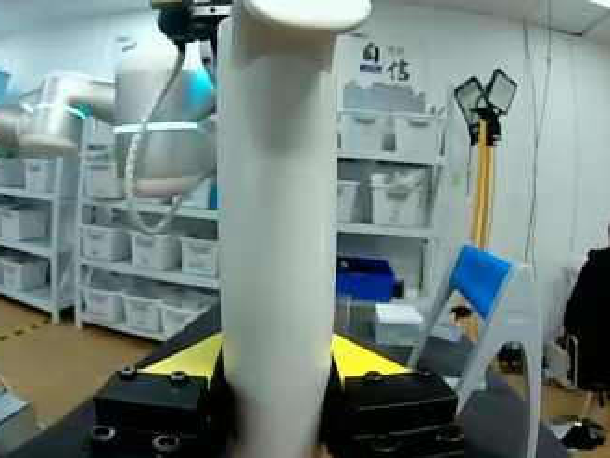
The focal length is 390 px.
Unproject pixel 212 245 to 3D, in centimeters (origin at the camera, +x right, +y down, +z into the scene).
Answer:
(-55.8, 10.4, 232.5)

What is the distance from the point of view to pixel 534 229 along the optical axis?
2566 millimetres

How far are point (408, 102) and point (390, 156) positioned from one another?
0.732 m

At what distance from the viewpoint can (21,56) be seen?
9.626ft

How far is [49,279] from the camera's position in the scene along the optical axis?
9.410ft

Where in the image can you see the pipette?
(277, 227)

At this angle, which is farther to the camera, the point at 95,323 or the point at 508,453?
the point at 95,323

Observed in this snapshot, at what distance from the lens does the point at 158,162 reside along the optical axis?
0.388 metres

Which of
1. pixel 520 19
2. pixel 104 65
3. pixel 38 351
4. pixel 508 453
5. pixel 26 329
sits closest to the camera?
pixel 508 453

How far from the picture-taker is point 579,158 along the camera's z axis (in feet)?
8.249

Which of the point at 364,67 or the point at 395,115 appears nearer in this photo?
the point at 395,115

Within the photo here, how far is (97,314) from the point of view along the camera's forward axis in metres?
2.392

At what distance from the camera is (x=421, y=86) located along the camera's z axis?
260.9 centimetres

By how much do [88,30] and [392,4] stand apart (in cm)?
268.7

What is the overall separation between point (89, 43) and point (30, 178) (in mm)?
1389

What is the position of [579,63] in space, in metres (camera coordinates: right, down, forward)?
(2.328, -1.298, 2.460)

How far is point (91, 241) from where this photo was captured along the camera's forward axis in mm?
2367

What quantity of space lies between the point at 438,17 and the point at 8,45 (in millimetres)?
4252
